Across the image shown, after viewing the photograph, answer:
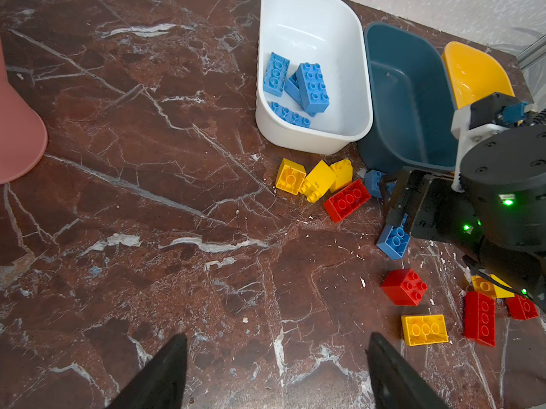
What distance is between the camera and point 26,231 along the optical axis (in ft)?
0.818

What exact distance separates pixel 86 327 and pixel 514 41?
3.442 feet

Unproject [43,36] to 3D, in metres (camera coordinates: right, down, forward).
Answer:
(-0.279, -0.193, 0.311)

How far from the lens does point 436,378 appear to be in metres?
0.331

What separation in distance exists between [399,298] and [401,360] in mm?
291

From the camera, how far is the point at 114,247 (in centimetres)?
26.8

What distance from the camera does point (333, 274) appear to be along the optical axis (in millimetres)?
331

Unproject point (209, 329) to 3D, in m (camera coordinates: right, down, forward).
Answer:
(-0.067, 0.126, 0.271)

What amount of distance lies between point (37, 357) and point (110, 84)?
0.284 meters

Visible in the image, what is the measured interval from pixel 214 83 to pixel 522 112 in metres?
0.352

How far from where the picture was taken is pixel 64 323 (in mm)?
237

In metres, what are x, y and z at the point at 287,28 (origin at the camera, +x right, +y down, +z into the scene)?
(0.025, -0.278, 0.423)

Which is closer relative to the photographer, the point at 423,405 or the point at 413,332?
the point at 423,405

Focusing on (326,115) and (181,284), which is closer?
(181,284)

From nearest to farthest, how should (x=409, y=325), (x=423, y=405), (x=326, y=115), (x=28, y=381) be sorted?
(x=423, y=405) < (x=28, y=381) < (x=409, y=325) < (x=326, y=115)

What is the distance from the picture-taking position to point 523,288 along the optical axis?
0.185m

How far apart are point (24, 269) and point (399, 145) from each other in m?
0.518

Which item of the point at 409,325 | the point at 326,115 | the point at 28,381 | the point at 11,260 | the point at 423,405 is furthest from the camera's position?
the point at 326,115

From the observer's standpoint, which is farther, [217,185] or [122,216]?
[217,185]

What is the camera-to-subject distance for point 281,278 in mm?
309

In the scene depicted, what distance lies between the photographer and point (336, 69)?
0.428 metres

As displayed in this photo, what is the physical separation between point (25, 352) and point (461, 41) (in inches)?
36.91

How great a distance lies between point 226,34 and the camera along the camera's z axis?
1.292 ft
